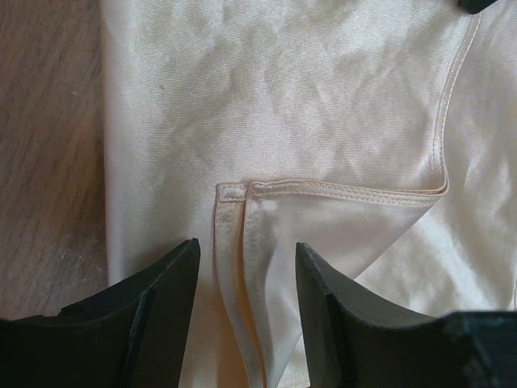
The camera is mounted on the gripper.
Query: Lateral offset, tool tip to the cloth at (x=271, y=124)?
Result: Right: 0.013 m
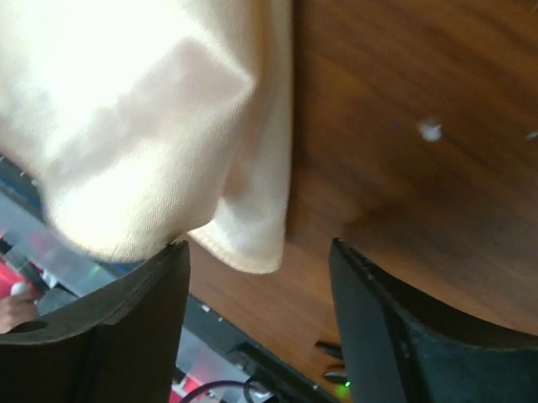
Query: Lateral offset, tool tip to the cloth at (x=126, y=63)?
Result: Left: 0.037 m
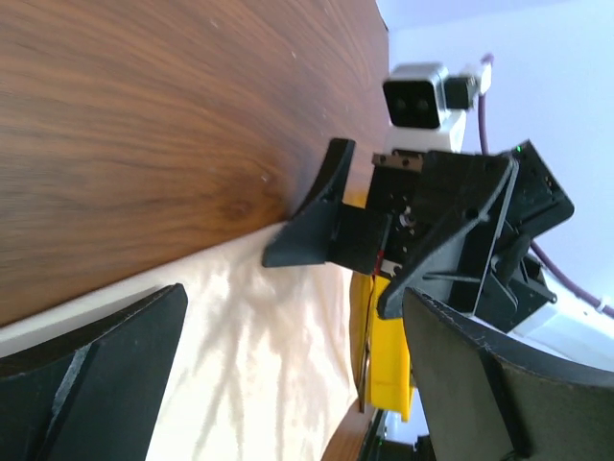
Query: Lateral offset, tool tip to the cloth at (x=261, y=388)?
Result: Left: 0.026 m
